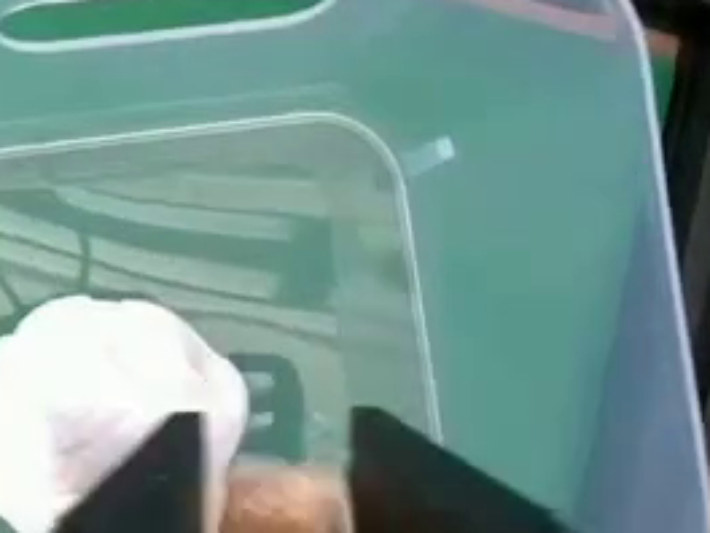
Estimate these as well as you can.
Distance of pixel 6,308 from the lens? about 18.6 centimeters
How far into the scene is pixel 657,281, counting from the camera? about 14.6 centimeters
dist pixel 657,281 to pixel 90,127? about 12.2 centimeters
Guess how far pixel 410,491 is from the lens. about 8.4 centimeters
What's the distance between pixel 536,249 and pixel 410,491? about 12.3 centimeters
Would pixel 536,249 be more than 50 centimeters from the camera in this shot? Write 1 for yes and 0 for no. 0
